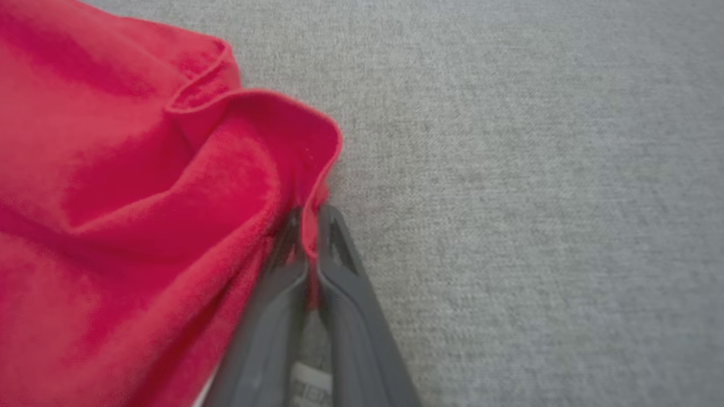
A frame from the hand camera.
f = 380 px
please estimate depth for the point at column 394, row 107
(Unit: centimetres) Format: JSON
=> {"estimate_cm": 12.1}
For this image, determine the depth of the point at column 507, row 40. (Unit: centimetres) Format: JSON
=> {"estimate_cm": 14.6}
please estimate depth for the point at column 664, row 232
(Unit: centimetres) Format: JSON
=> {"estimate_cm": 10.2}
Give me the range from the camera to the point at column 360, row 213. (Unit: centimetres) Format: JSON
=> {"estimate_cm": 9.9}
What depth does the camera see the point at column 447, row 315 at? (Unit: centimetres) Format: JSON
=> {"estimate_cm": 8.7}
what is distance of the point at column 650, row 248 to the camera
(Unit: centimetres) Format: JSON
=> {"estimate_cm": 9.9}
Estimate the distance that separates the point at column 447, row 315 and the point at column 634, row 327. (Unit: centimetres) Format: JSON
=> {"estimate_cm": 4.2}
